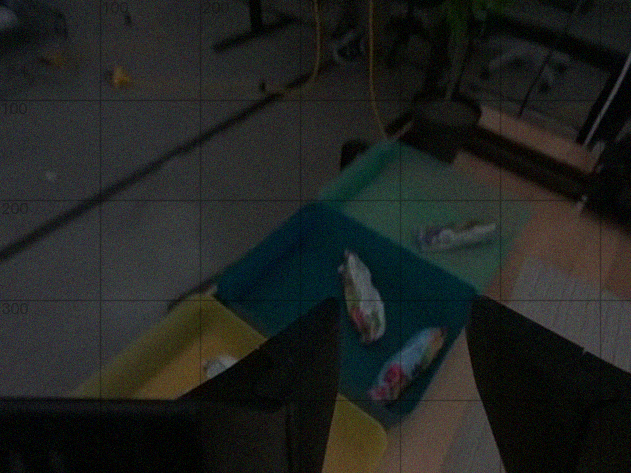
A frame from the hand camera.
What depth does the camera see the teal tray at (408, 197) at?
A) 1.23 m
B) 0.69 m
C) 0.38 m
B
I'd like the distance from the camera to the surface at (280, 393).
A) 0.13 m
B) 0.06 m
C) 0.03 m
B
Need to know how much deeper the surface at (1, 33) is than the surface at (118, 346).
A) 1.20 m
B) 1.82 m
A
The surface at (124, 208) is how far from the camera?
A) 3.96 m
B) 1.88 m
B
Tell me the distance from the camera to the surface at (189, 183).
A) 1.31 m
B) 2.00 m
B
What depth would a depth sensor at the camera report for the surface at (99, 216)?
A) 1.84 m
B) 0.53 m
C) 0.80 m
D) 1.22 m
A
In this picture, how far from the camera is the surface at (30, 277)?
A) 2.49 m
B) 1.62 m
B
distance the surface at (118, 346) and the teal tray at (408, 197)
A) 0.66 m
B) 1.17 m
B
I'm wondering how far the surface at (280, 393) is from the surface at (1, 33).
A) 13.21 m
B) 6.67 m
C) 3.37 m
C
